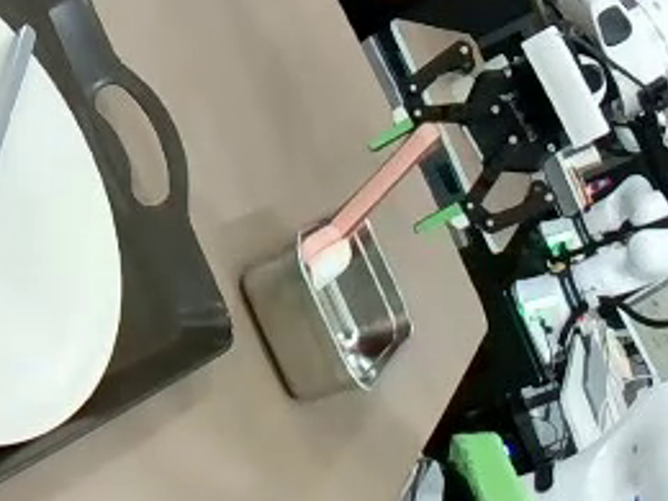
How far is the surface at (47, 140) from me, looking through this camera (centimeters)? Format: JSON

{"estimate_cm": 48.8}

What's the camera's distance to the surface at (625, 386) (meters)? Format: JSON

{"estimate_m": 3.122}

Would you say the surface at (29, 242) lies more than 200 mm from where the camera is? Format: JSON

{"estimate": true}

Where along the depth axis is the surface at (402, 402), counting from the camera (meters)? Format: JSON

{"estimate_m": 0.878}

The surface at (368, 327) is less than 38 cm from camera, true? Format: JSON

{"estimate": false}

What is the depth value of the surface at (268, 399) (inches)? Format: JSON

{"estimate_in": 25.4}

